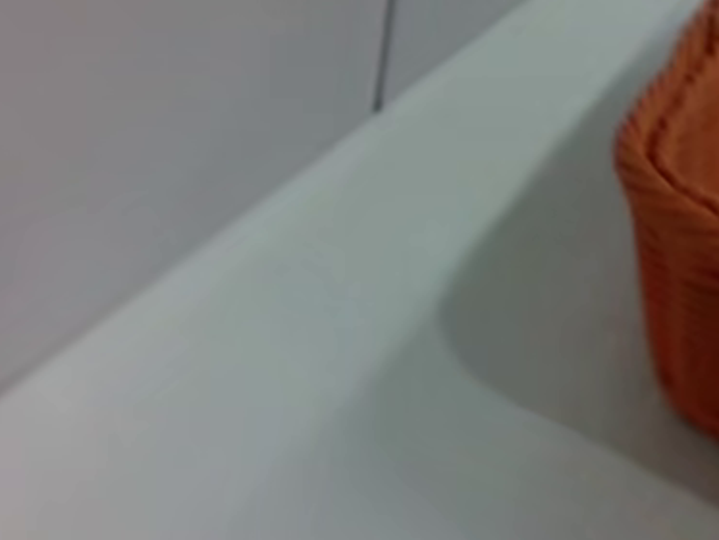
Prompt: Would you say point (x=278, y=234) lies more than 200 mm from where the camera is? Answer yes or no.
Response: yes

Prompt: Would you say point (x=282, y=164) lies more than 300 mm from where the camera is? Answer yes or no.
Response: yes

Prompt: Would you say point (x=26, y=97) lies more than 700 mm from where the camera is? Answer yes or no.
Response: no

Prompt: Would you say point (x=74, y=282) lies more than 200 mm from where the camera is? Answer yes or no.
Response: yes

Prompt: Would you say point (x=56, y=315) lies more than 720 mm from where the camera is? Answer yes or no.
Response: no

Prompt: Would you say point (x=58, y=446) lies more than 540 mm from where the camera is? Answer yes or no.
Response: no

